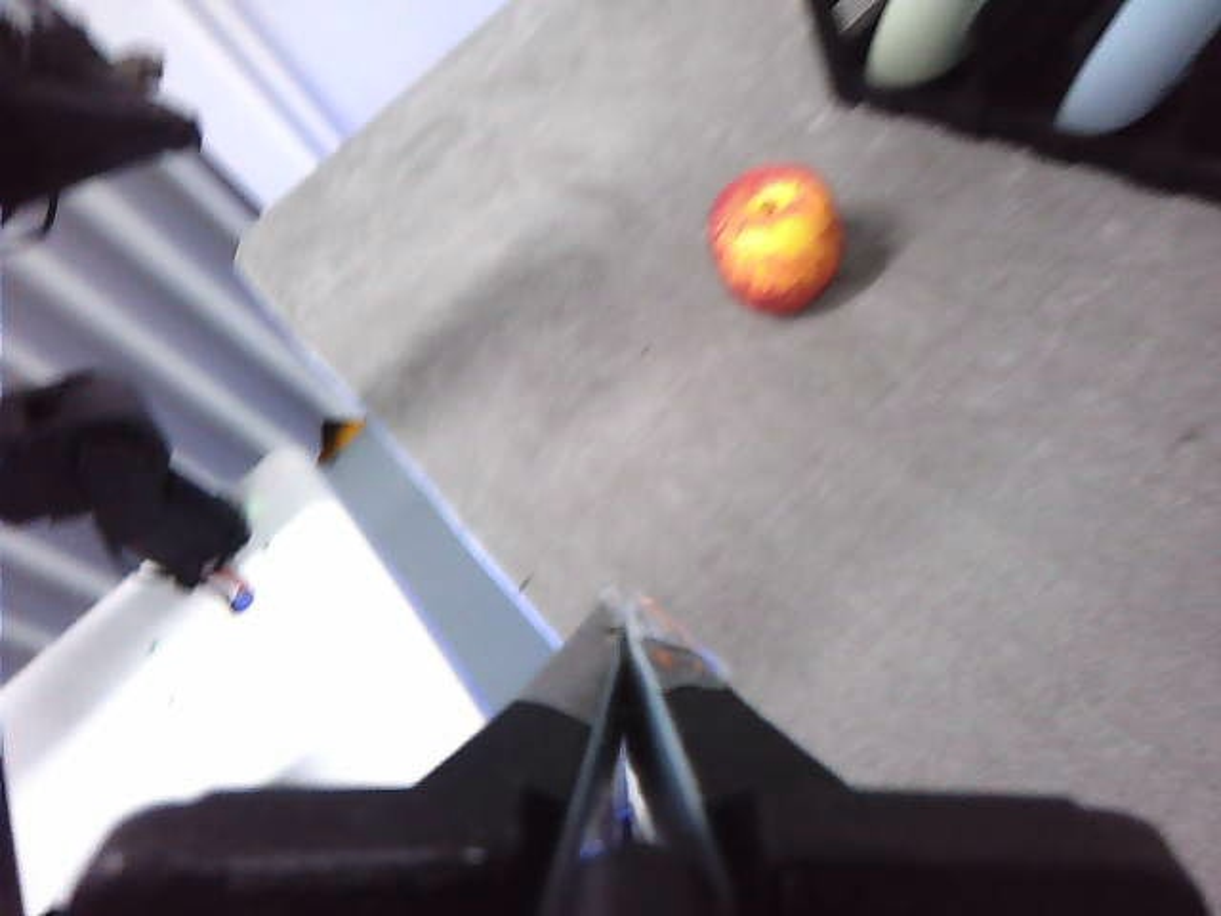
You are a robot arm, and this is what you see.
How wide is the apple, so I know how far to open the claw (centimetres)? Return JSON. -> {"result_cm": 6.7}
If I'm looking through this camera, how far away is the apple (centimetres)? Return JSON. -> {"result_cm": 43.8}
